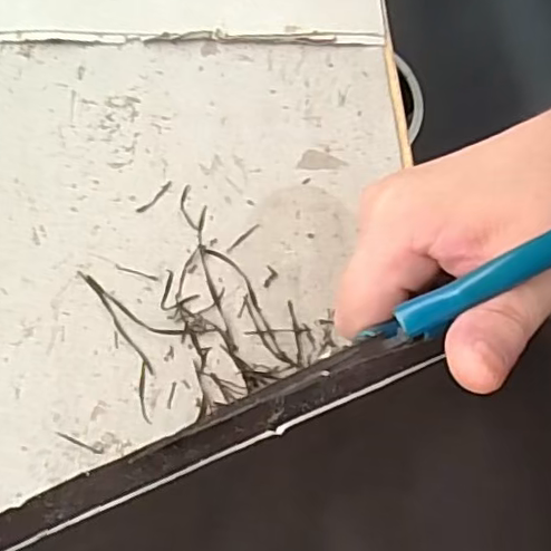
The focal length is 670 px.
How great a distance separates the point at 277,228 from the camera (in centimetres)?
34.3

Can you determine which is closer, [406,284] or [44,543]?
[44,543]

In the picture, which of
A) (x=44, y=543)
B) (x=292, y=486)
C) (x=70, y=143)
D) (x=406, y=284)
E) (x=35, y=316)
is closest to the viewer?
(x=44, y=543)

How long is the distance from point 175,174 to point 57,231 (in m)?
0.069

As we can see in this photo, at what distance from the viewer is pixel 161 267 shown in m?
0.327

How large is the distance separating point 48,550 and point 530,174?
0.603 ft

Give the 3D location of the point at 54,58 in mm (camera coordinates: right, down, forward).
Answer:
(-130, -127, 375)

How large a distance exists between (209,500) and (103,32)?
0.998 feet

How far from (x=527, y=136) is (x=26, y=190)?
23.8 centimetres

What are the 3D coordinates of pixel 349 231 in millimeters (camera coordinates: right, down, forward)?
(37, -23, 346)

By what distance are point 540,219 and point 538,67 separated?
1726 mm

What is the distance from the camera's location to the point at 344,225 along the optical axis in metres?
0.347

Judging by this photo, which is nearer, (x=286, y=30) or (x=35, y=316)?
(x=35, y=316)

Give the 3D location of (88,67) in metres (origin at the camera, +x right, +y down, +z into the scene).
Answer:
(-0.109, -0.121, 0.375)

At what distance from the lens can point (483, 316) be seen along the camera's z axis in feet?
0.637

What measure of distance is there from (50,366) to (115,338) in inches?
1.26

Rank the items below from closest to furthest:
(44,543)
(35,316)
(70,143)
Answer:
(44,543) → (35,316) → (70,143)

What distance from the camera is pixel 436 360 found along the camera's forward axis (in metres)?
0.210

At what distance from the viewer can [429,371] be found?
209mm

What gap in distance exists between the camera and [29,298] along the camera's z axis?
1.029 ft

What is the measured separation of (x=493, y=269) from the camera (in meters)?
0.197

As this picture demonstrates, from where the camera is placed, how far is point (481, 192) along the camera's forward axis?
0.223m

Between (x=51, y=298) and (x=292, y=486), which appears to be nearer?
(x=292, y=486)
